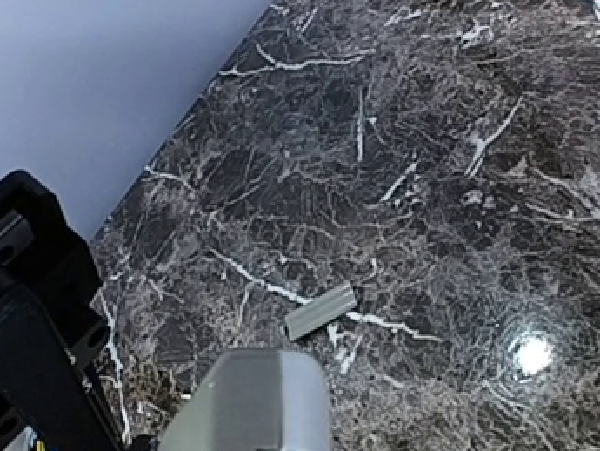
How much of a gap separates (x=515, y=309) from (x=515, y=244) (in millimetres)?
42

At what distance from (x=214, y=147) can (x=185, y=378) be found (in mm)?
284

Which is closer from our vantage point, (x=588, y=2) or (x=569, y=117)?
(x=569, y=117)

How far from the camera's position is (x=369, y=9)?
59.8cm

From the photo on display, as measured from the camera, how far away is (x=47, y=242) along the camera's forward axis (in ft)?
0.497

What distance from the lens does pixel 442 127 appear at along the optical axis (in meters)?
0.439

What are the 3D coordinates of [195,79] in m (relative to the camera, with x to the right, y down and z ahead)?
(-0.144, -0.203, 0.803)

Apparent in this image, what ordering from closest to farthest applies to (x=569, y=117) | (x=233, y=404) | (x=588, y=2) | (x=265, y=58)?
(x=233, y=404)
(x=569, y=117)
(x=588, y=2)
(x=265, y=58)

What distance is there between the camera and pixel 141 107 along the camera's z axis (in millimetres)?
779

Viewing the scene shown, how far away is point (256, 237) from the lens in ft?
1.729

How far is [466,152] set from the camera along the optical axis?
16.14 inches

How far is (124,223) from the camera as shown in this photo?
73.5 cm

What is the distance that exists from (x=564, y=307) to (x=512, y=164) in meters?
0.111

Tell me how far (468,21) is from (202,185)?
0.329 meters

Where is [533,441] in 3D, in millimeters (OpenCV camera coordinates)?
(120, 111, 278)

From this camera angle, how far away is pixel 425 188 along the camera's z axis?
1.376 ft

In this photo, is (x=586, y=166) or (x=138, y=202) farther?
(x=138, y=202)

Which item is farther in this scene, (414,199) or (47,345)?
(414,199)

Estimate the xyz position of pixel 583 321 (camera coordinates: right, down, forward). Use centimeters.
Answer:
(15.1, 5.3, 29.2)

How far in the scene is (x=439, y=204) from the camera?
404mm

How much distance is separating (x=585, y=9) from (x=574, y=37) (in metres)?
0.029

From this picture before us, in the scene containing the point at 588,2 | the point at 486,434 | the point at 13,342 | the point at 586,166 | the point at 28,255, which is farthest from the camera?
the point at 588,2

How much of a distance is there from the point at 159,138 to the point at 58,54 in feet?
0.602
